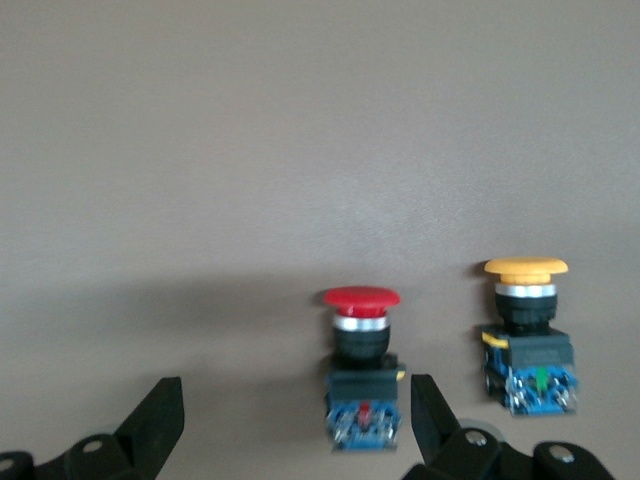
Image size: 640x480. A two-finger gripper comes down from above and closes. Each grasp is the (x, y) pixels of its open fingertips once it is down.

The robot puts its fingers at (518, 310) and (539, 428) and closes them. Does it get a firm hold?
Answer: No

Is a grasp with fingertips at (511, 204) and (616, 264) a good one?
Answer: No

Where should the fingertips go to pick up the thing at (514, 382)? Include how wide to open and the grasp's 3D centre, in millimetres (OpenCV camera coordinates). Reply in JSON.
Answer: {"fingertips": [[460, 334], [562, 324]], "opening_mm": 58, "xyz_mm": [103, 48, 210]}

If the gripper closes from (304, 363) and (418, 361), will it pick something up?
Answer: Yes

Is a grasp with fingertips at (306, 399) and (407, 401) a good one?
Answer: Yes

